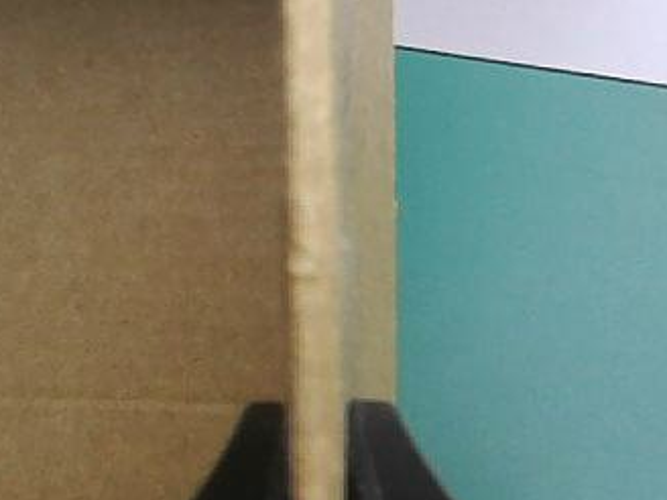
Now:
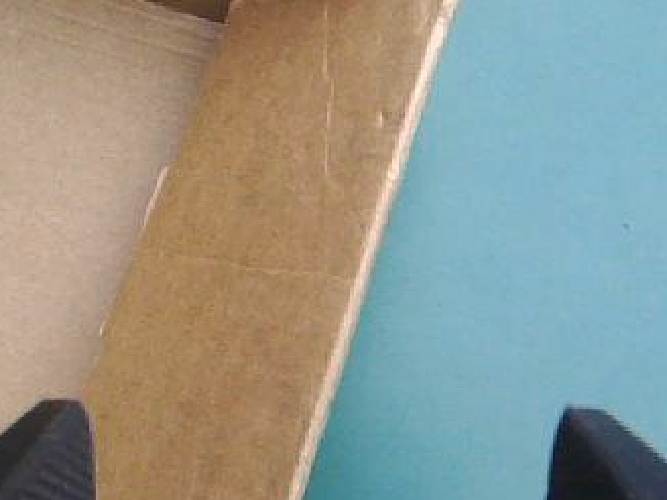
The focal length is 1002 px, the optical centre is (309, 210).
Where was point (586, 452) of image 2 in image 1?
on the gripper
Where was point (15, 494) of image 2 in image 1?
on the gripper
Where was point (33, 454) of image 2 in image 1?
on the gripper
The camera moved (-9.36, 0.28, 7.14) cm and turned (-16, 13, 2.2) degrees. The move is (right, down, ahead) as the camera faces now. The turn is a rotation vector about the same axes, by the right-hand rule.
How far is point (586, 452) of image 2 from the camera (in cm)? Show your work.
Match in image 1: it moves with the camera, so can't triangulate
Depth: about 10.6 cm
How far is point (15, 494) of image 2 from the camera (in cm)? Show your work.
Match in image 1: it moves with the camera, so can't triangulate
Depth: about 9.4 cm
